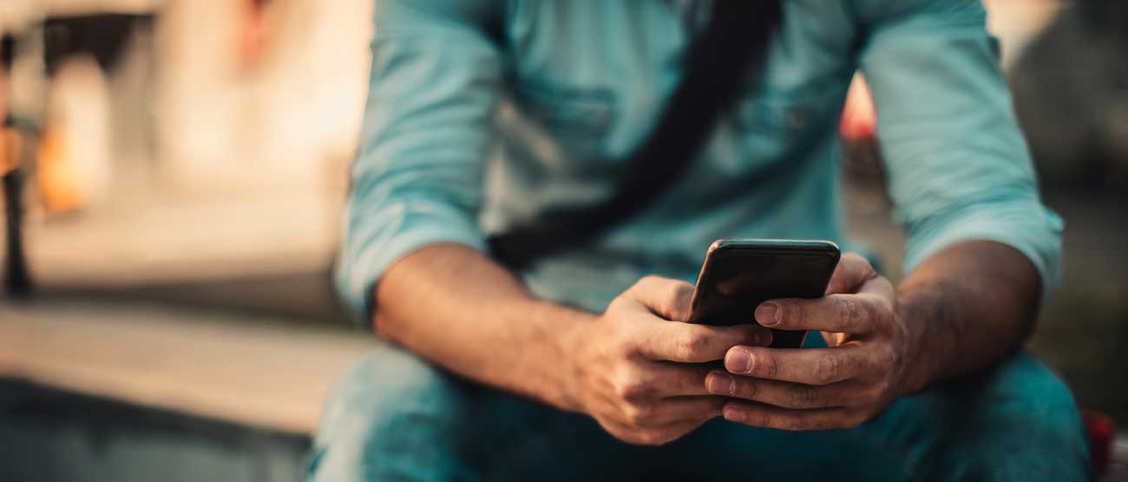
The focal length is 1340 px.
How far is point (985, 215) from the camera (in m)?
0.901
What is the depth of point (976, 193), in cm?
91.2
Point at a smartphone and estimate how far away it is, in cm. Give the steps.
Pixel: (760, 280)
Edge pixels: (692, 298), (841, 255)
Size in the image = √((841 − 692)² + (298 − 255)²) = 155 px
True size ≈ 8.0 cm
Depth = focal length × true size ÷ size in the image = 1340 × 8.0 ÷ 155 = 69.2 cm
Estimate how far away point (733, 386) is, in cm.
72.6
